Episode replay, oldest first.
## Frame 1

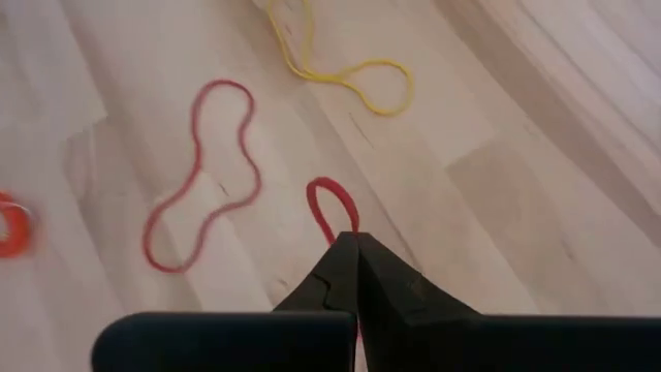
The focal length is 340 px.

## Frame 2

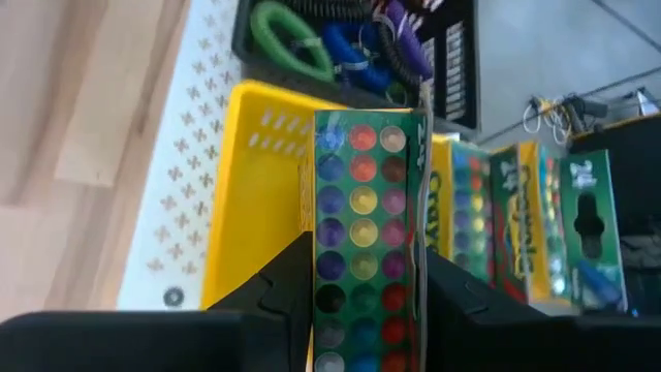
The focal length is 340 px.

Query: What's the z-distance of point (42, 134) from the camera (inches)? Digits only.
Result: 10.5
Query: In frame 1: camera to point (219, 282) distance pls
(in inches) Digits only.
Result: 8.6
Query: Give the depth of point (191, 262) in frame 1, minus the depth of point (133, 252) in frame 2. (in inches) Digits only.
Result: 2.4
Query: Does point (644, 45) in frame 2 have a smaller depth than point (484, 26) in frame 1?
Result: No.
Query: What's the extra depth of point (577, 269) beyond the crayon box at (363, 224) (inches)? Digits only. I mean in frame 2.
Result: 2.4
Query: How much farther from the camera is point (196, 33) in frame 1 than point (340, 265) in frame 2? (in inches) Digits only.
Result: 7.0
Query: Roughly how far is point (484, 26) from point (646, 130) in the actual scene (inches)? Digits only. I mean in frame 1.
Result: 4.9
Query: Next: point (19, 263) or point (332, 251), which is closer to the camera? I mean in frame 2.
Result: point (332, 251)
